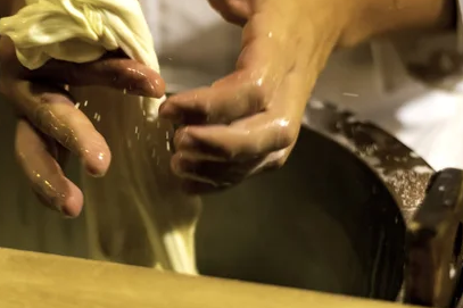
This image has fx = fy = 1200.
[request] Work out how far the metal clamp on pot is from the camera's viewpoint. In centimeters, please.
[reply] The depth of the metal clamp on pot is 85.1 cm.
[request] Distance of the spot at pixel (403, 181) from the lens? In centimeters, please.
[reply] The camera's distance to the spot at pixel (403, 181) comes out to 113.8 cm.
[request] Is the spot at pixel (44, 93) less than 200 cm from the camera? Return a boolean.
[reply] True
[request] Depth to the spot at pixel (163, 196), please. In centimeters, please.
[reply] The z-distance from the camera to the spot at pixel (163, 196) is 126.0 cm.
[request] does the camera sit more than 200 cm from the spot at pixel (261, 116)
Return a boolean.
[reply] False
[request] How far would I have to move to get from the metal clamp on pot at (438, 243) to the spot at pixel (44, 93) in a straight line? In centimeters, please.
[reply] The metal clamp on pot at (438, 243) and the spot at pixel (44, 93) sit about 46.1 cm from each other.
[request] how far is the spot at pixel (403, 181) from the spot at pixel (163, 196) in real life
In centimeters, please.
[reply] The distance of the spot at pixel (163, 196) from the spot at pixel (403, 181) is about 25.7 cm.
